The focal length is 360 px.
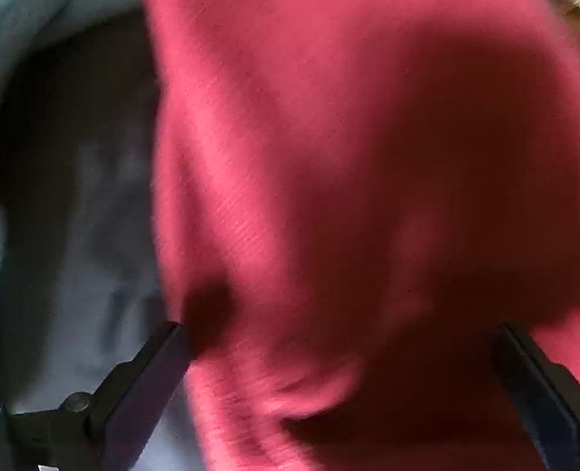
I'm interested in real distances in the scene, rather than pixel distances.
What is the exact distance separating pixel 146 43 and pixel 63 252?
0.374ft

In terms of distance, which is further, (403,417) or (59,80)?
(59,80)

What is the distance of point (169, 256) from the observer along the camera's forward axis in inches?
4.60

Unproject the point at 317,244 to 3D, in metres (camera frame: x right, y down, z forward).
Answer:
(0.008, 0.003, 0.105)

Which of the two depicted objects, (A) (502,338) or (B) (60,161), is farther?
(B) (60,161)

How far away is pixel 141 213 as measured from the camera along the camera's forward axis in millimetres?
141

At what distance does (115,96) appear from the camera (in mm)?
151

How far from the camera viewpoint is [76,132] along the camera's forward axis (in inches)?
5.56

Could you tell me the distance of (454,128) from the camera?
109 mm

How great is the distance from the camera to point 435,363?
3.95 inches

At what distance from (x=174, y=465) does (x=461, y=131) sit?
0.163 meters

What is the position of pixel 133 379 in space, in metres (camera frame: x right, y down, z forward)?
(-0.040, 0.036, 0.080)

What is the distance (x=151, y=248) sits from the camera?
5.47 inches

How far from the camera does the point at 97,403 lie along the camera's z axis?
2.75 inches

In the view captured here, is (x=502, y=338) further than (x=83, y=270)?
No

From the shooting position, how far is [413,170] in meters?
0.109

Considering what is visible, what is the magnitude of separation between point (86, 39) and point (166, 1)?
0.239 ft

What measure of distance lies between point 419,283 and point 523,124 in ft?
0.230

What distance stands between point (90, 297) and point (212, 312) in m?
0.058

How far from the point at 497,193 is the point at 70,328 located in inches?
6.51

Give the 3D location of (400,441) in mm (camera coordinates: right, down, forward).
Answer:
(33, 67, 98)
